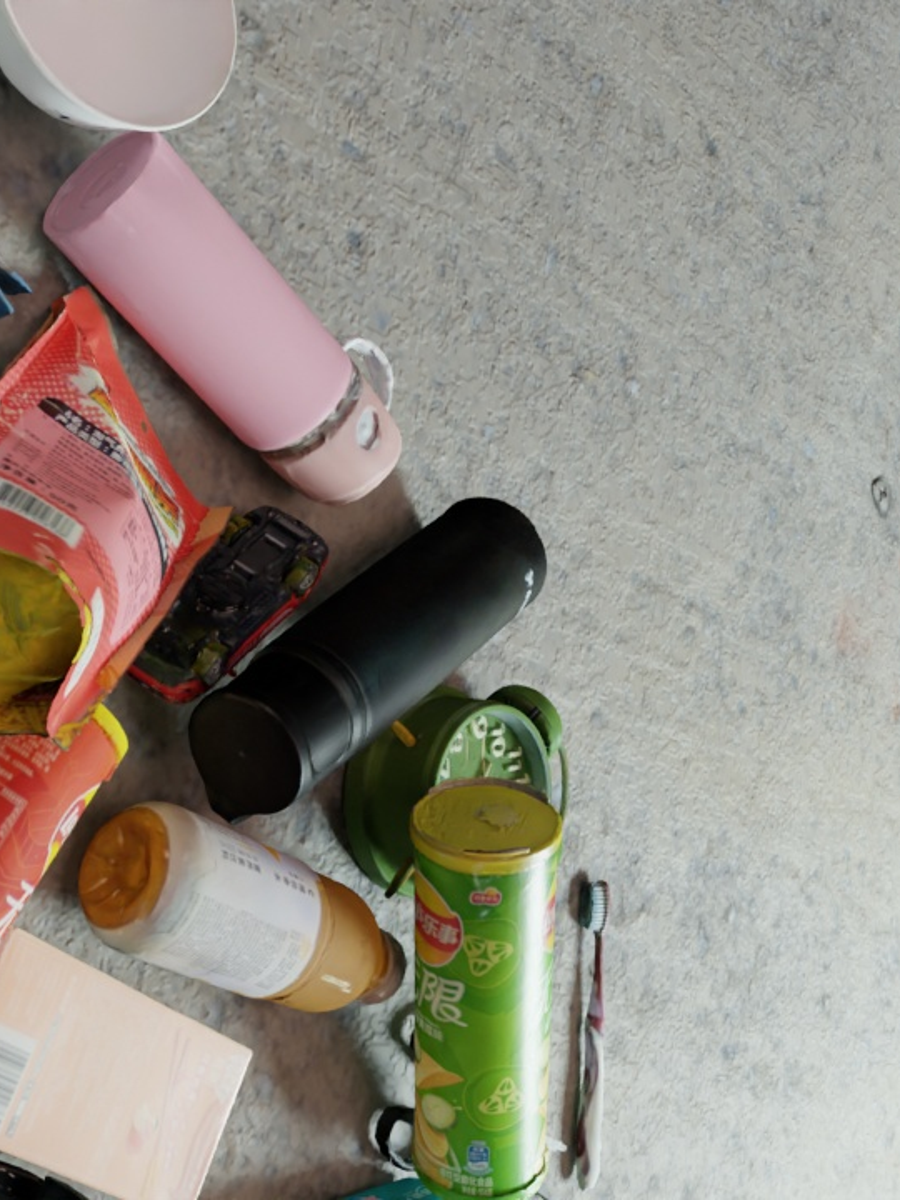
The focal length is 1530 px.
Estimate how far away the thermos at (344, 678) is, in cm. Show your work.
Opposite edges: (204, 791), (532, 522)
Physical span across the line of sight ≈ 20.6 cm
Span in the image = sqrt((532 - 204)^2 + (791 - 522)^2) = 424 px
Depth = focal length * physical span / span in the image = 1530 * 20.6 / 424 = 74.3 cm
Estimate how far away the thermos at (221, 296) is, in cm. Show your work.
Opposite edges: (76, 168), (391, 473)
Physical span across the line of sight ≈ 20.3 cm
Span in the image = sqrt((391 - 76)^2 + (473 - 168)^2) = 438 px
Depth = focal length * physical span / span in the image = 1530 * 20.3 / 438 = 70.9 cm
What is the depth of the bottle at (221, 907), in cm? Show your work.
Opposite edges: (84, 853), (402, 979)
Physical span across the line of sight ≈ 15.9 cm
Span in the image = sqrt((402 - 84)^2 + (979 - 853)^2) = 342 px
Depth = focal length * physical span / span in the image = 1530 * 15.9 / 342 = 71.1 cm
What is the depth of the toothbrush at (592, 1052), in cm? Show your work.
Opposite edges: (592, 879), (585, 1191)
Physical span across the line of sight ≈ 19.0 cm
Span in the image = sqrt((592 - 585)^2 + (1191 - 879)^2) = 312 px
Depth = focal length * physical span / span in the image = 1530 * 19.0 / 312 = 93.2 cm
